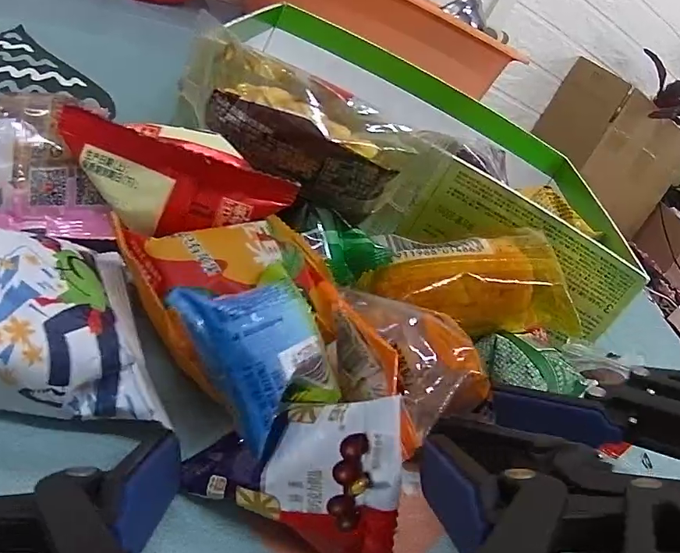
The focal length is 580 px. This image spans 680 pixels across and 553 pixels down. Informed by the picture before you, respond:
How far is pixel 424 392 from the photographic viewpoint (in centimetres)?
16.5

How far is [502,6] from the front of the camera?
82.5 cm

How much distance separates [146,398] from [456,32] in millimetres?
526

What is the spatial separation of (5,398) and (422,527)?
13.6 centimetres

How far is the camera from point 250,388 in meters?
0.13

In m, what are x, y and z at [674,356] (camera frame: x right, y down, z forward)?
(0.291, 0.065, 0.442)

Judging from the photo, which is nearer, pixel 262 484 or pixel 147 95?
pixel 262 484

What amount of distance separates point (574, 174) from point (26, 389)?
1.422 ft

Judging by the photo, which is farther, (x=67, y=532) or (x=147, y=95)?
(x=147, y=95)

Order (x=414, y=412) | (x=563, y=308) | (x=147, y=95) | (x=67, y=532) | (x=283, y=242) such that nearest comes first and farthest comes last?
(x=67, y=532) < (x=414, y=412) < (x=283, y=242) < (x=563, y=308) < (x=147, y=95)

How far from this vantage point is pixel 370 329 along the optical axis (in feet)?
0.55

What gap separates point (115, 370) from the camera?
144mm

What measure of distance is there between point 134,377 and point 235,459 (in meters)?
0.04

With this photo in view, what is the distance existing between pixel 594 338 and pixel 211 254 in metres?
0.24

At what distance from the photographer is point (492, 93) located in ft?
3.05

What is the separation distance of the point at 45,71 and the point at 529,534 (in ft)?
1.18

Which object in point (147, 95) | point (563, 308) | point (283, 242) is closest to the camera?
point (283, 242)

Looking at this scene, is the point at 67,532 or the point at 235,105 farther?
the point at 235,105

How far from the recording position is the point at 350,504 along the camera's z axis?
0.422 feet

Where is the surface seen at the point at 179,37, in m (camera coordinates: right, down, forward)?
(-0.143, -0.221, 0.485)

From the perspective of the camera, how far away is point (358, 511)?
128mm

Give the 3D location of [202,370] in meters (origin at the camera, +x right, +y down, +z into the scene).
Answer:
(-0.039, 0.027, 0.162)

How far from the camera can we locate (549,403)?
0.19m
